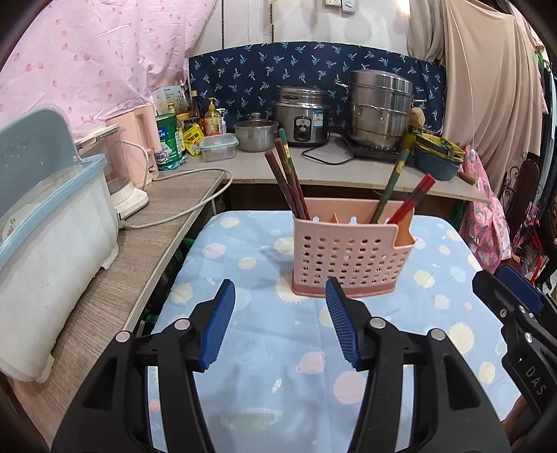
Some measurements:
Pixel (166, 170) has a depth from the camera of 65 cm.
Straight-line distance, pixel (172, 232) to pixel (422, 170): 90 cm.
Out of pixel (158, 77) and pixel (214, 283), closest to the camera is pixel (214, 283).
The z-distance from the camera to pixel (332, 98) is 97 cm.
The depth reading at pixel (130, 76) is 50 cm.
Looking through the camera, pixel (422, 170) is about 72 cm away.
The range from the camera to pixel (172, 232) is 38 cm.
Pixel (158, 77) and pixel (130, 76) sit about 25 cm from each other.
